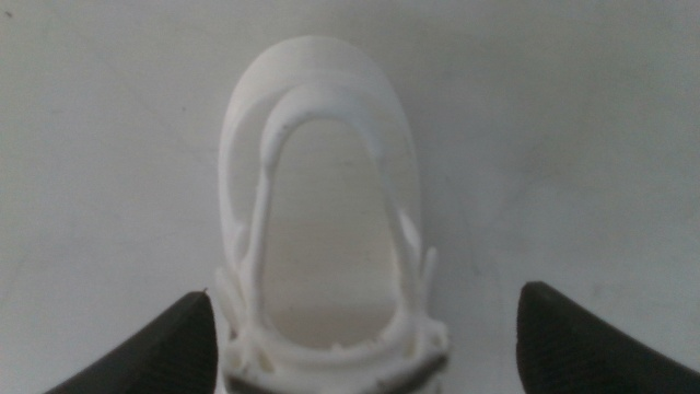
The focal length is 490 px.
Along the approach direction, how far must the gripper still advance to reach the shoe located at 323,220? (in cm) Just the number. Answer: 1.7
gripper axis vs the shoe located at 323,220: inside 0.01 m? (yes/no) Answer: no
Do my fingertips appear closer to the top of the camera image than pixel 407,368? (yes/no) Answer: yes
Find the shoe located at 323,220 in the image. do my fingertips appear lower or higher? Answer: lower
